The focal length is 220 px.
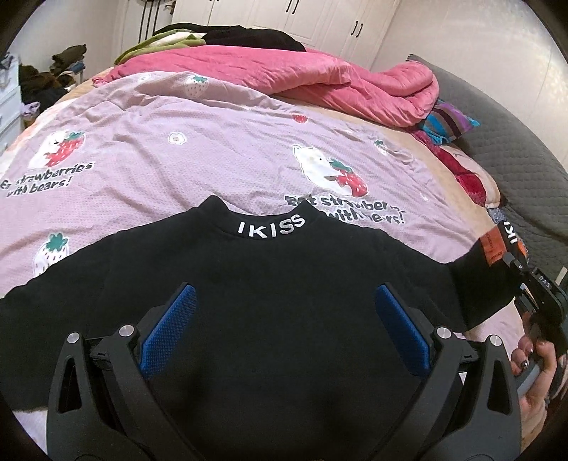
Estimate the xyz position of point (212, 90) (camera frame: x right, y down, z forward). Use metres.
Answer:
(-0.175, -0.334, 0.444)

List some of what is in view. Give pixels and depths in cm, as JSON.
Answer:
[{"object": "lilac strawberry-print blanket", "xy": [177, 142], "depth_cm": 32.7}, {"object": "black sweatshirt", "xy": [269, 283], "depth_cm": 22.3}, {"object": "bunched pink quilt", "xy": [320, 78], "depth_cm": 67.4}]

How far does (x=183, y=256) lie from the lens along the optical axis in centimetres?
20.6

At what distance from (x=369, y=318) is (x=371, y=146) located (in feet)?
1.660

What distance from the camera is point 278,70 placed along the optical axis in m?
0.563

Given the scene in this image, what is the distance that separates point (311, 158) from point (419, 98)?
1.189m

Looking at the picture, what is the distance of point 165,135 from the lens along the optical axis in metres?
0.326

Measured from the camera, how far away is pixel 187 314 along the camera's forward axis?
10.1cm

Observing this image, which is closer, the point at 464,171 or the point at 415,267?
the point at 415,267

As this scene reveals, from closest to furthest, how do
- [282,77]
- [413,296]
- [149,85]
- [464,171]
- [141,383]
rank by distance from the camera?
[141,383], [413,296], [149,85], [282,77], [464,171]

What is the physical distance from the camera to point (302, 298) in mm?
221

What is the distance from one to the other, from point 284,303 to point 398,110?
44.84 inches

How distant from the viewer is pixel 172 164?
0.286m

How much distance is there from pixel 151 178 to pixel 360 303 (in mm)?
316

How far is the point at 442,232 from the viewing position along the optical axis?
0.393 m

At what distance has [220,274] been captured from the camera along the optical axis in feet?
0.692

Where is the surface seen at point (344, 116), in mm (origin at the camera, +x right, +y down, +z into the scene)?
(241, -438, 771)

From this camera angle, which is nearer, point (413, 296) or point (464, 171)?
point (413, 296)
